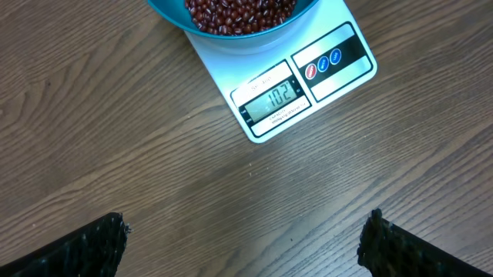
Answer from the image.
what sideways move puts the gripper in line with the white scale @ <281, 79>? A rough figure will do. It comes to 3cm to the right.
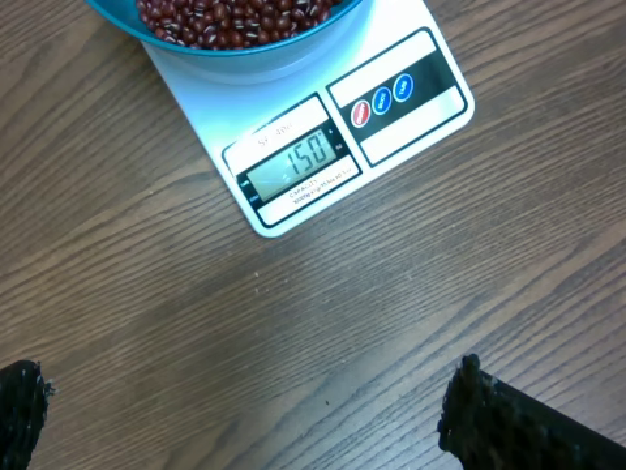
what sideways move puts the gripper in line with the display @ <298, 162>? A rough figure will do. It comes to 3cm to the right.
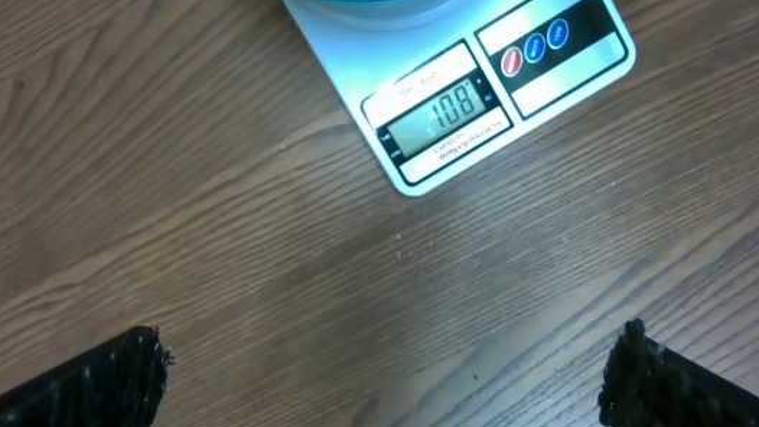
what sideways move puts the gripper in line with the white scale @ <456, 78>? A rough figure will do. It comes to 3cm to the right.
